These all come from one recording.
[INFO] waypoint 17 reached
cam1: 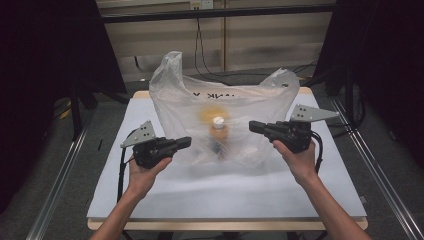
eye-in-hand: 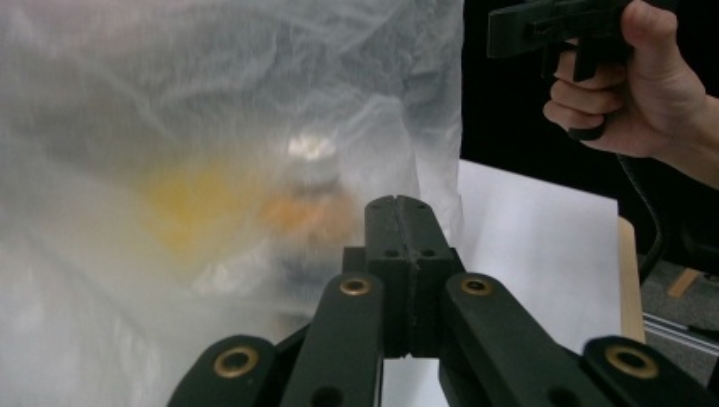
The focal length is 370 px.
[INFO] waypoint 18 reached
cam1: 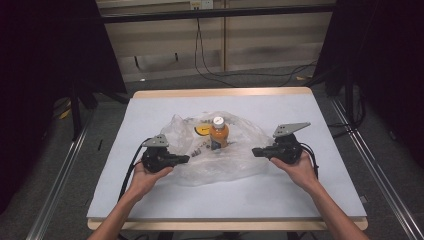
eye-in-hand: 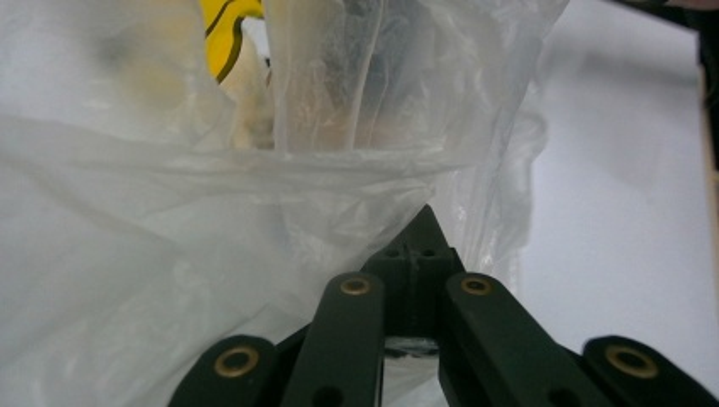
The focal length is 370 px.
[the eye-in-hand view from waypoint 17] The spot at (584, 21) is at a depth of 210 mm.
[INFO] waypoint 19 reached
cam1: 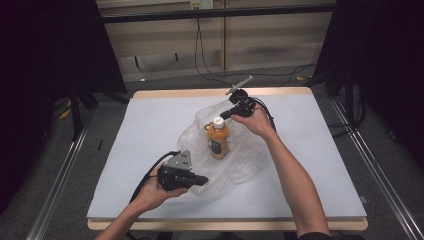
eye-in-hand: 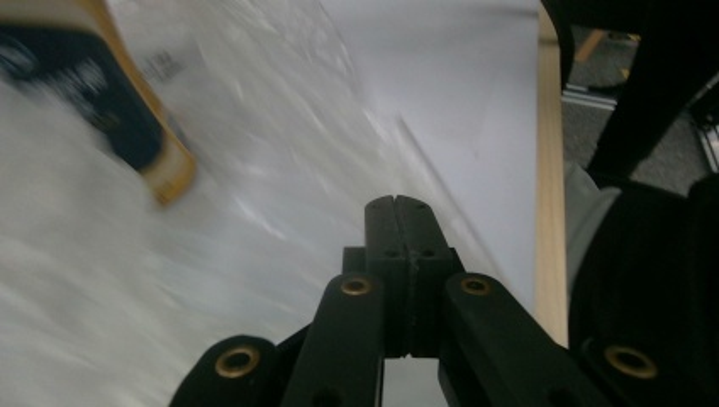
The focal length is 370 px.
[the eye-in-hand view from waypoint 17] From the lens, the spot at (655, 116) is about 253 mm away.
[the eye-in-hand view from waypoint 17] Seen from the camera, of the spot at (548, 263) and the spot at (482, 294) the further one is the spot at (548, 263).
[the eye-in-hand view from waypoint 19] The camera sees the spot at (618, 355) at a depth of 57 mm.
